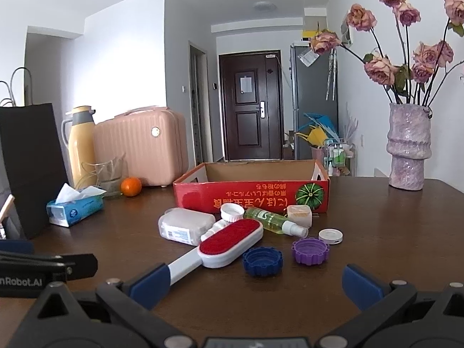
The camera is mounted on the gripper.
### If this photo were cropped to just its left half, would most of the purple cap @ 310,252 survive the crop?
No.

### Answer false or true: the purple cap @ 310,252 is to the right of the purple vase.
False.

### Is it true that the purple vase is anywhere but the right half of the image?
No.

